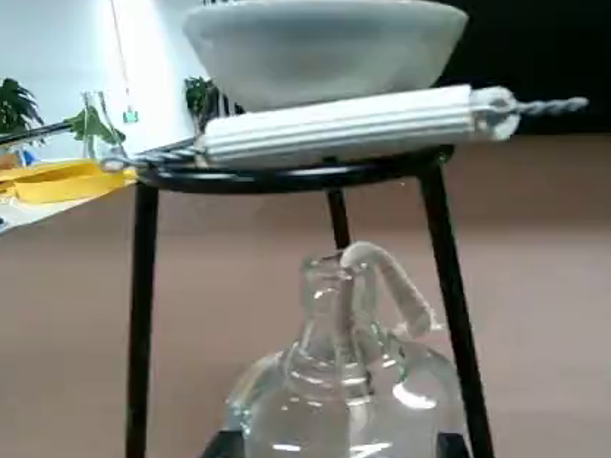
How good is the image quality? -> The image is rather soft and grainy, with a very bright, washed-out area at the upper left.
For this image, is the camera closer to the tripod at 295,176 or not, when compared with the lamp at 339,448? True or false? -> true
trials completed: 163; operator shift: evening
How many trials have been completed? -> 163 trials
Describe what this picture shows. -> A white bowl sits above a black tripod stand with white ridged tubing on twisted wire, and a clear glass alcohol lamp with a wick stands below.
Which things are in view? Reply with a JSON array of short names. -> ["white bowl", "white ridged tube on twisted wire", "black tripod stand", "glass alcohol lamp with wick", "glass flask", "yellow object", "green plants"]
